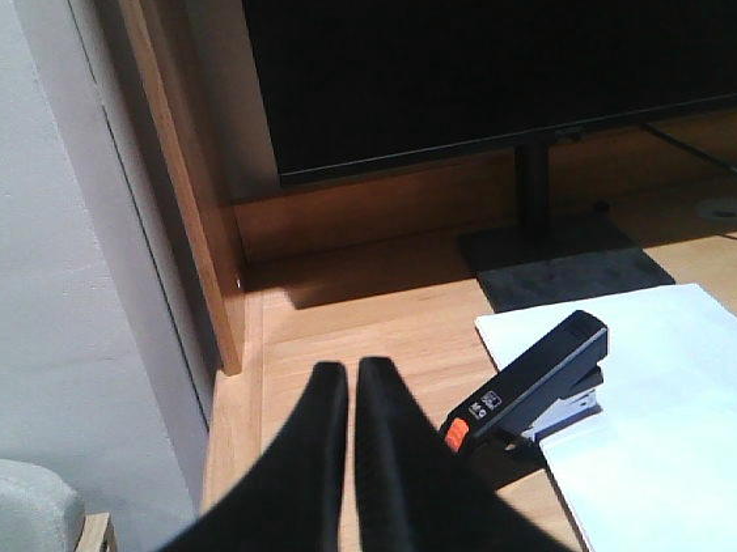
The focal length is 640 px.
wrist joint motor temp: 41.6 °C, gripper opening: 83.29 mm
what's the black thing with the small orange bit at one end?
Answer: a stapler
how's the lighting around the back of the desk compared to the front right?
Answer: the back of the desk is shadowy, while the front right is much brighter.
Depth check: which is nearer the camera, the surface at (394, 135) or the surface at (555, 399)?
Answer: the surface at (555, 399)
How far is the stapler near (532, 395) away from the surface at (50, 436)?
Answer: about 441 mm
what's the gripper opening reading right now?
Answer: the gripper opening reads 83.29 mm.
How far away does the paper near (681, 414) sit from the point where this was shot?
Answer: about 486 mm
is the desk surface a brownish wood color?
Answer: yes, the desk has a brown wood look.
